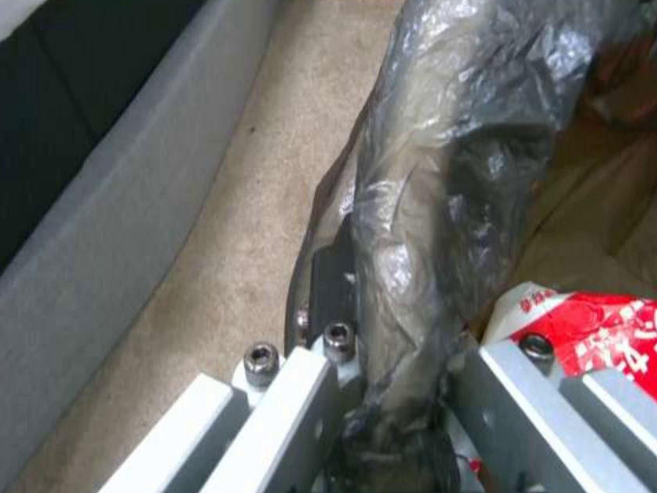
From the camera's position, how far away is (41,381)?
17.32 inches

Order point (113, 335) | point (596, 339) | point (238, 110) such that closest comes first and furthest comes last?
point (596, 339), point (113, 335), point (238, 110)

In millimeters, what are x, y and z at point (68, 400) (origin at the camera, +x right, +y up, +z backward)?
(-338, -151, -487)

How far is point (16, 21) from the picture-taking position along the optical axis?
33.4 centimetres

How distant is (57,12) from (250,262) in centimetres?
32.8

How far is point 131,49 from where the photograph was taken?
47.2 centimetres

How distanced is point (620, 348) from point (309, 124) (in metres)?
0.59

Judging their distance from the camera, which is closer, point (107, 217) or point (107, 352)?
point (107, 217)

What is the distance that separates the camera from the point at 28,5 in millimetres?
339

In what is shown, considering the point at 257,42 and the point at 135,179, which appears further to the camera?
the point at 257,42

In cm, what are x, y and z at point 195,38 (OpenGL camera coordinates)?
(-20.2, 23.6, -56.8)

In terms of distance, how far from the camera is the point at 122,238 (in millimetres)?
489

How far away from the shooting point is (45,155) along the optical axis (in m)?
0.39

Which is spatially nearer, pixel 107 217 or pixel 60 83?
pixel 60 83

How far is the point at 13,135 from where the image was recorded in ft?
1.16

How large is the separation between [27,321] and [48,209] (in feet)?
0.30

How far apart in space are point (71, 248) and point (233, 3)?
0.42 metres

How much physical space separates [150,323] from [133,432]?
120 millimetres

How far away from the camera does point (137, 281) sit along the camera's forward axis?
0.54 meters

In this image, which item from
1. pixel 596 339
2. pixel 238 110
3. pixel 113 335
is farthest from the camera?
pixel 238 110

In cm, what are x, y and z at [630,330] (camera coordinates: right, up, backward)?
(17.0, -3.5, -21.9)

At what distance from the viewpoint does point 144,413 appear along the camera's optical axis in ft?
1.58

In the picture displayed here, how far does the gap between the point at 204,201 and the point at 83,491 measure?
35.2cm
